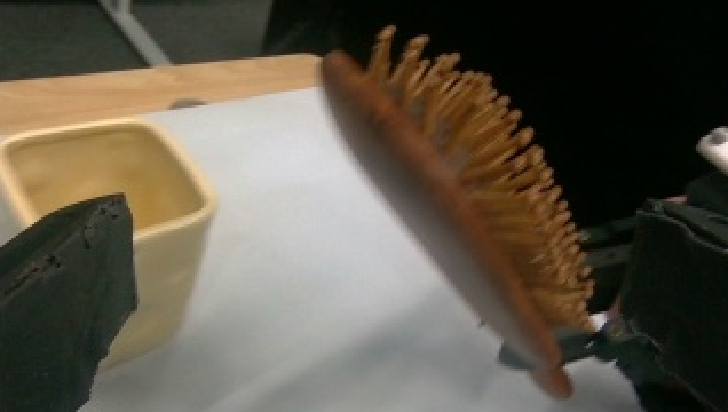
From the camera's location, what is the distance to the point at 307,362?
32.3 centimetres

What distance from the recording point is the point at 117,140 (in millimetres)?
257

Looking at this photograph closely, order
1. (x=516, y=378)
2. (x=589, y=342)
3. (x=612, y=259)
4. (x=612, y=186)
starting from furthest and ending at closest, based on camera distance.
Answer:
(x=612, y=186) > (x=516, y=378) > (x=612, y=259) > (x=589, y=342)

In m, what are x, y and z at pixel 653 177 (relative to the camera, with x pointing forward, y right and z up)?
(1.044, 0.587, 0.059)

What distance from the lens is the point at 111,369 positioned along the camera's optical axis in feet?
0.89

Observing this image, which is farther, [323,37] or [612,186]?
[323,37]

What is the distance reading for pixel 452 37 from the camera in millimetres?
1257

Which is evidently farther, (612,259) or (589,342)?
(612,259)

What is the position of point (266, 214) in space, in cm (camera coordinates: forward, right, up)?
(40.6, -8.0, -0.7)

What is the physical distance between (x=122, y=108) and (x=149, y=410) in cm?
30.2

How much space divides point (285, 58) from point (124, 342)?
475 mm

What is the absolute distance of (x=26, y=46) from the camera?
55.25 inches

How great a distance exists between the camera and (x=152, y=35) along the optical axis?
168.9 centimetres

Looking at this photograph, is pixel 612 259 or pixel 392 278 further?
pixel 392 278

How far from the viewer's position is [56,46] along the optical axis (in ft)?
4.77

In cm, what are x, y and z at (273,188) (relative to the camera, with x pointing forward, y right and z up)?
(43.0, -7.9, 1.5)

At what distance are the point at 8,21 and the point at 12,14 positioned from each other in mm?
49

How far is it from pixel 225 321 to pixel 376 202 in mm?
199

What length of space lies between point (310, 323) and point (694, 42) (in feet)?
3.19

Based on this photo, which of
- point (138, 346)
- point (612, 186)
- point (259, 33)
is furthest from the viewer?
point (259, 33)

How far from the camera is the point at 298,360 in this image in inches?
12.68

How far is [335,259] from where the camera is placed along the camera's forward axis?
0.40 m

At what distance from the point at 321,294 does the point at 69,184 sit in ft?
0.61
